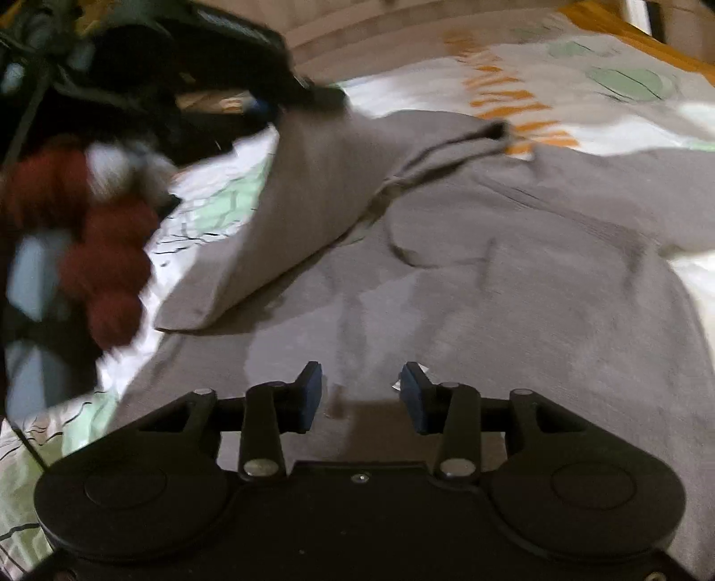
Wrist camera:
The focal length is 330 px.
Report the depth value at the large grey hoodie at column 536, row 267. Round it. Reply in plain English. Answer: From the viewpoint of this photo, the large grey hoodie at column 536, row 267 is 18 centimeters away.
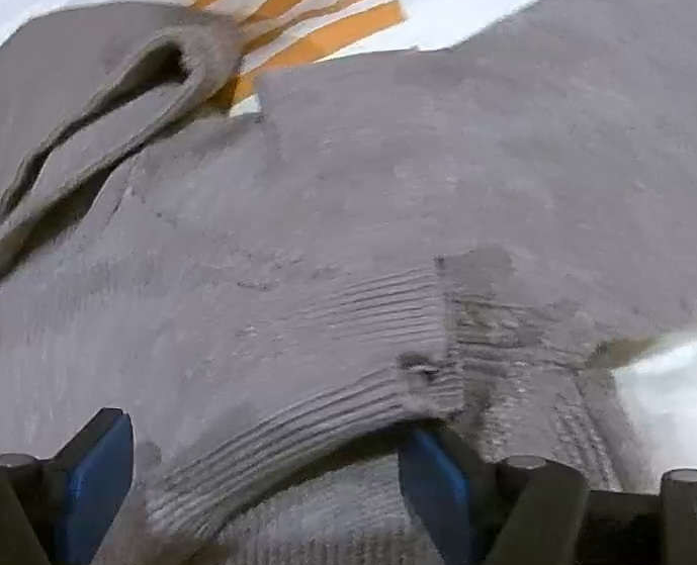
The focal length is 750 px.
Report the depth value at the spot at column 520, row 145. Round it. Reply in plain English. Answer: From the viewpoint of this photo, the spot at column 520, row 145 is 20 centimeters away.
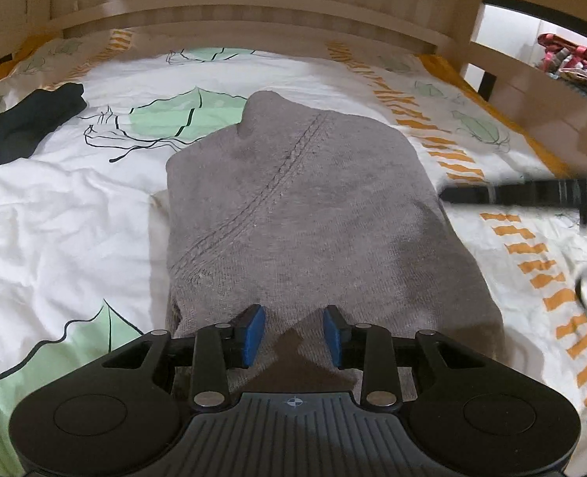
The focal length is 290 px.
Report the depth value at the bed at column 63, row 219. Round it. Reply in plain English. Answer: From the viewpoint of this photo, the bed at column 63, row 219 is 22 centimeters away.
